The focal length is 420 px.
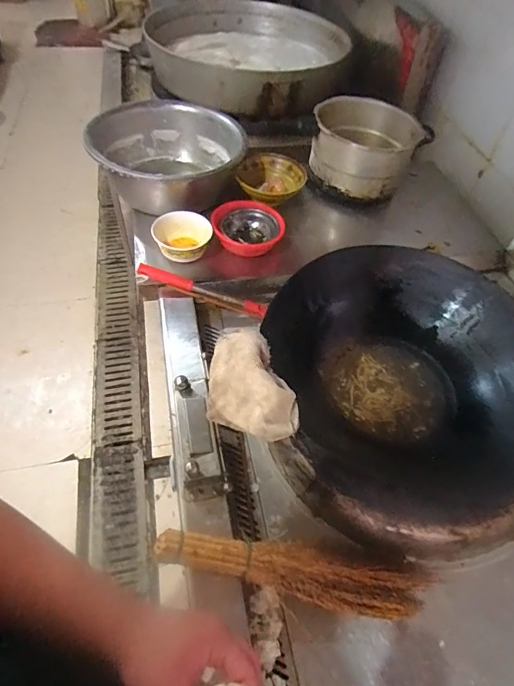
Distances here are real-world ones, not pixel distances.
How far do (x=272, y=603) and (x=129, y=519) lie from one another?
908 mm

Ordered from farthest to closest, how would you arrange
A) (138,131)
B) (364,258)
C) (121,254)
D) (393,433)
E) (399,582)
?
(121,254) > (138,131) > (364,258) > (393,433) > (399,582)

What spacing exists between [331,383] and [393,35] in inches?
48.25

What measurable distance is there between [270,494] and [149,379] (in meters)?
1.077

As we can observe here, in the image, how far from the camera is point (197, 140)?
1.188 m

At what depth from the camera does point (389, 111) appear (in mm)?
1170

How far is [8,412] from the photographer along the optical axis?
154.1 cm

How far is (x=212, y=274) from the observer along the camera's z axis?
3.348 ft

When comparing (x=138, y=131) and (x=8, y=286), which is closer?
(x=138, y=131)

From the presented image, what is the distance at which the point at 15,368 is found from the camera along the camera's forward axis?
5.366ft

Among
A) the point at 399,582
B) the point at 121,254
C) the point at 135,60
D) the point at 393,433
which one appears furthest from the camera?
the point at 121,254

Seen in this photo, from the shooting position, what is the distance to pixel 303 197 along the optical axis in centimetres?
118.3

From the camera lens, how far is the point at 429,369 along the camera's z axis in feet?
2.672

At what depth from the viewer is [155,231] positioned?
102.6 centimetres

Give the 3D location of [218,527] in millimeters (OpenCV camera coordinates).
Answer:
(-59, 285, 647)

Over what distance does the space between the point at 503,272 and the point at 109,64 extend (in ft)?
5.261

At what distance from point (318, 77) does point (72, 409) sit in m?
1.474

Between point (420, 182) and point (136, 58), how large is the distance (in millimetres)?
1211

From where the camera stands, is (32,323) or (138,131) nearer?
(138,131)

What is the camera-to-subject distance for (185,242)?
105.9 centimetres

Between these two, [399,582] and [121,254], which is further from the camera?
[121,254]

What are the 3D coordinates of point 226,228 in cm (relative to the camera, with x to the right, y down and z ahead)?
(-7.8, -29.7, 108.4)

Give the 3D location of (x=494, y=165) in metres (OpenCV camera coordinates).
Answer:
(0.665, -0.497, 1.174)
